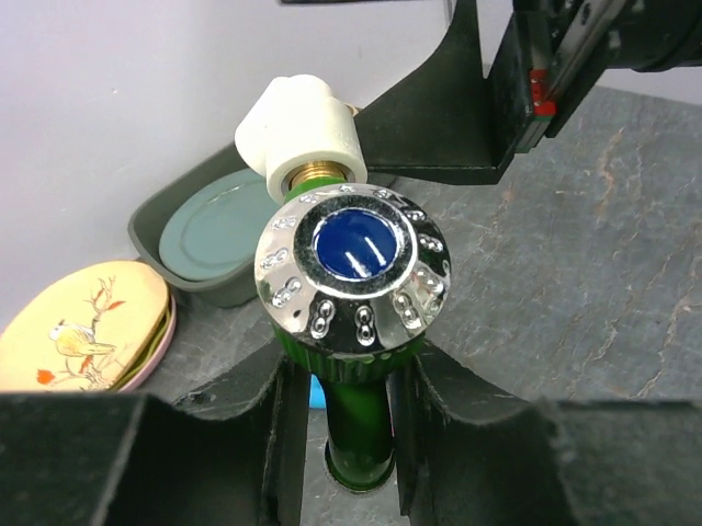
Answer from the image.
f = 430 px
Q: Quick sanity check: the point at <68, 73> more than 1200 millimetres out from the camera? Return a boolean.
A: false
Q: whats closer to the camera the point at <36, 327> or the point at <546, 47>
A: the point at <546, 47>
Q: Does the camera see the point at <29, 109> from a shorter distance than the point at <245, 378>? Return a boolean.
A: false
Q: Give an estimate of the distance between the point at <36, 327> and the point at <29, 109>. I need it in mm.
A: 255 millimetres
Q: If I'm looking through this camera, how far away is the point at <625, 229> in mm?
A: 432 millimetres
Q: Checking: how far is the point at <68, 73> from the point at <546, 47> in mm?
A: 555 millimetres
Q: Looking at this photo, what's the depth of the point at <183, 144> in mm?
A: 620 millimetres
